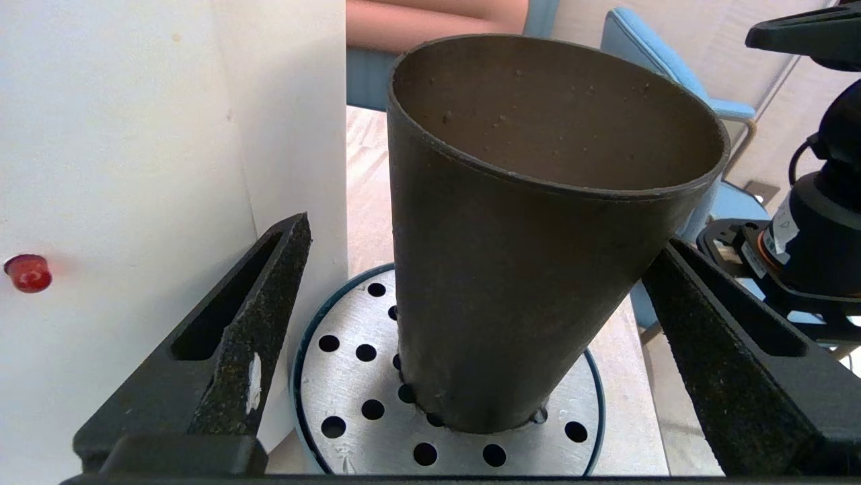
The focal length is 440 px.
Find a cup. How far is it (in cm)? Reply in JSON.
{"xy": [525, 270], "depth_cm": 9.0}
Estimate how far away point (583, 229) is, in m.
0.080
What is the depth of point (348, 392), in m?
0.164
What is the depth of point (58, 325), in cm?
8.9
